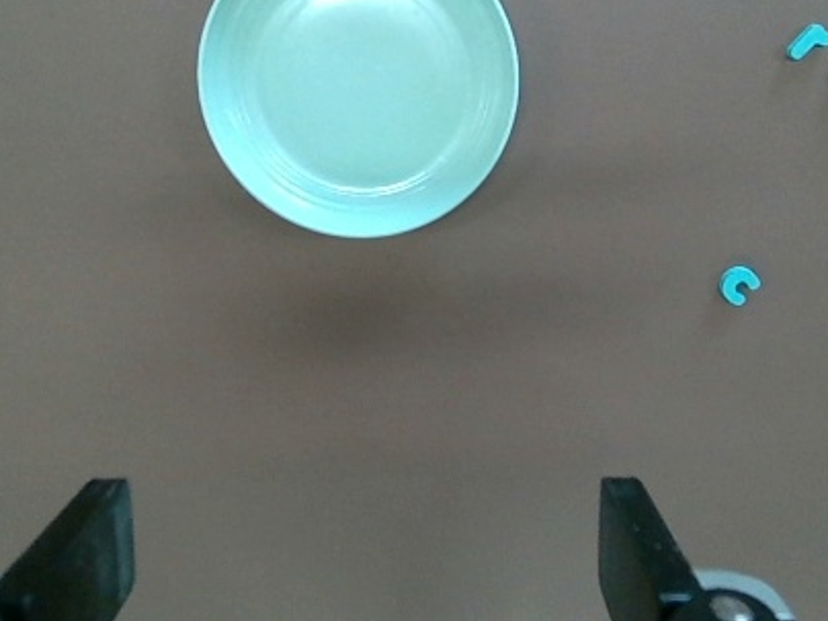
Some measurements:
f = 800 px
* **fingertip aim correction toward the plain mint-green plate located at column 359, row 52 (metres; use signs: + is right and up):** -0.027, 0.123
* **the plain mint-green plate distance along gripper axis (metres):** 0.351
